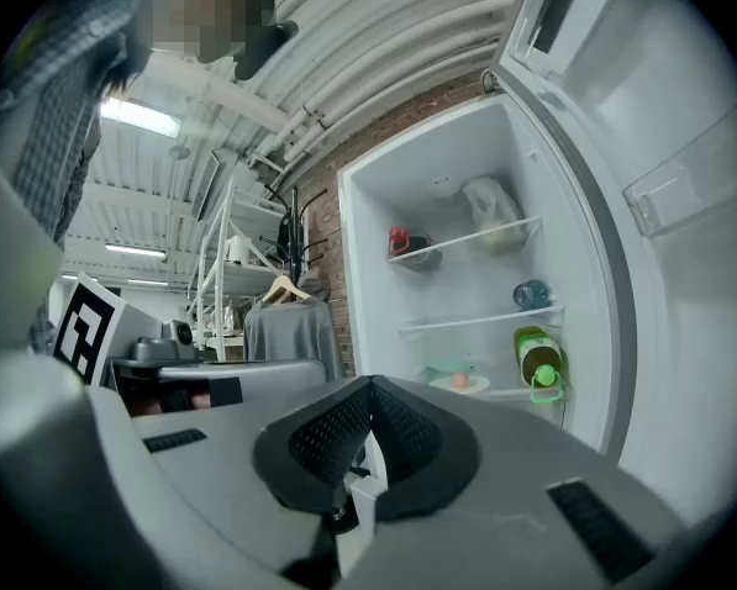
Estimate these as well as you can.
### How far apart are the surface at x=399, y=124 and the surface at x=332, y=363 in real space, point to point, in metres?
1.555 metres

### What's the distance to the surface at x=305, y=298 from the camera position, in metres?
0.713 metres

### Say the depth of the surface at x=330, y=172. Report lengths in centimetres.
147.1 centimetres

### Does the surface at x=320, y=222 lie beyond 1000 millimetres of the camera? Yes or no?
Yes

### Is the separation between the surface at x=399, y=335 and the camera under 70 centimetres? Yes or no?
Yes

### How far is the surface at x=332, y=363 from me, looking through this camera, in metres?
0.602 metres

